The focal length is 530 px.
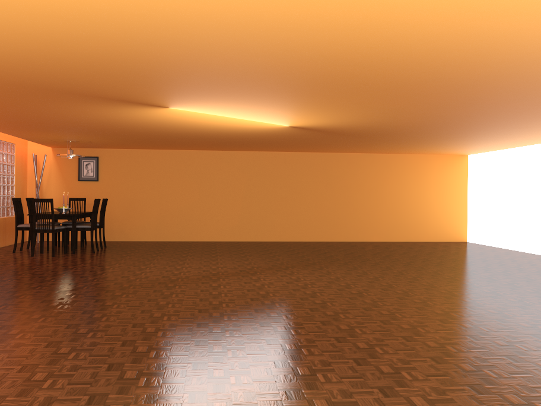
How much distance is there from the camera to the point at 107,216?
9.71 m

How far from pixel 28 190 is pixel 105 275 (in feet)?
16.0

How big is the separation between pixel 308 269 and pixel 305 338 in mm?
3013

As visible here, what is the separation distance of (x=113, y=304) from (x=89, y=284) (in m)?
1.05

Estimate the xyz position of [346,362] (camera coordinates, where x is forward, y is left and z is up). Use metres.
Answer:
(2.75, -0.39, -0.83)

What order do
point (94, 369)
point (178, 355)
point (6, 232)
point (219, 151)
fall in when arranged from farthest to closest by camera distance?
1. point (219, 151)
2. point (6, 232)
3. point (178, 355)
4. point (94, 369)

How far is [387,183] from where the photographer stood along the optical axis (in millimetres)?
10298

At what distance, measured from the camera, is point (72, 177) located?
379 inches

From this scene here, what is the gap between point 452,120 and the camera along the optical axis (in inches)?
230

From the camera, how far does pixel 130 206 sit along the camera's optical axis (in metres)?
9.75

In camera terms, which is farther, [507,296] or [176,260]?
[176,260]

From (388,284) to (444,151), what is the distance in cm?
522

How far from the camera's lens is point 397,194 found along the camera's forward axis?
10.3 metres

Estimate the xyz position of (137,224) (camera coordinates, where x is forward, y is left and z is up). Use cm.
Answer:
(977, 248, -40)

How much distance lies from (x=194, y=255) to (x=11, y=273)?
2.56 m

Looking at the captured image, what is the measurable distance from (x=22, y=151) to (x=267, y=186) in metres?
4.47

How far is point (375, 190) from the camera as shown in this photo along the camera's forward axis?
33.7ft

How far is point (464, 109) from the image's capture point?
16.7ft

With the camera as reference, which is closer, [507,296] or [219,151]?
[507,296]

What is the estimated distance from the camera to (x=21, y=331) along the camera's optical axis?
327 cm

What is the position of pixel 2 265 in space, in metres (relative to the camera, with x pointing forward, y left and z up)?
(6.29, 3.24, -0.75)

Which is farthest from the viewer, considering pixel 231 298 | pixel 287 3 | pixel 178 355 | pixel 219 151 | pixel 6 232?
pixel 219 151
